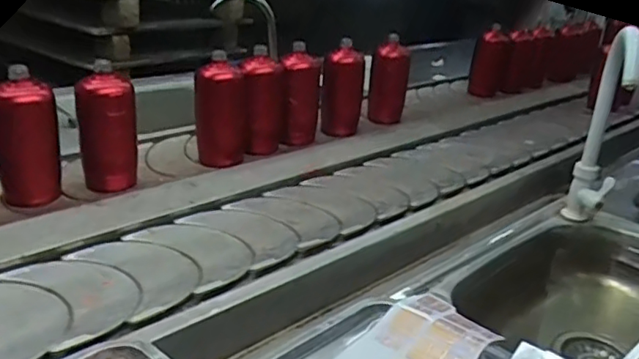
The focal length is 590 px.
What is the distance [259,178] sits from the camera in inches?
39.54

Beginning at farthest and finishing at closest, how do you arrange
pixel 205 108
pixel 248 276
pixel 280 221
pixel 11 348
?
1. pixel 205 108
2. pixel 280 221
3. pixel 248 276
4. pixel 11 348

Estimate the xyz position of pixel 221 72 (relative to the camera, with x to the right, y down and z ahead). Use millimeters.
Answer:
(-164, -180, 982)

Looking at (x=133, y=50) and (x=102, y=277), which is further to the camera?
(x=133, y=50)

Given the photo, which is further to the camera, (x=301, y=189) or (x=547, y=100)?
(x=547, y=100)

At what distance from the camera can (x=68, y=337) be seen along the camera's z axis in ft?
1.86

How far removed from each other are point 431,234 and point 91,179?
0.52m

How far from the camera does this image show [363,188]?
0.96m

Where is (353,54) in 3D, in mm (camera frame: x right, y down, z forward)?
(70, -258, 1212)

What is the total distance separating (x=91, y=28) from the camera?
5.786ft

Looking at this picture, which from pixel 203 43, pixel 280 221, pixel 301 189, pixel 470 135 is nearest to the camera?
pixel 280 221

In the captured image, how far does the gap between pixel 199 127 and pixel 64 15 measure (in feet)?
3.22

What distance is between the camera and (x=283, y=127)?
114.2cm

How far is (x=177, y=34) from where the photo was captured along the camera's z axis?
5.821 feet

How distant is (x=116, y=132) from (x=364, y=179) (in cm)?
40.2

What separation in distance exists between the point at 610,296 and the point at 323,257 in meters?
0.44

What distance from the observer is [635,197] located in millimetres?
970

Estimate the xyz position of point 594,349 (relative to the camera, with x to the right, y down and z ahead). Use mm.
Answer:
(351, 218, 750)

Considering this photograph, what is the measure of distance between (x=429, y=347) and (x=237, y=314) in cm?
22.4

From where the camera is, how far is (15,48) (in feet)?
5.36

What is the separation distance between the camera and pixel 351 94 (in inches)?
50.12

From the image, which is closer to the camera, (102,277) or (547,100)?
(102,277)

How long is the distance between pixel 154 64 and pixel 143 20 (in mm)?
145
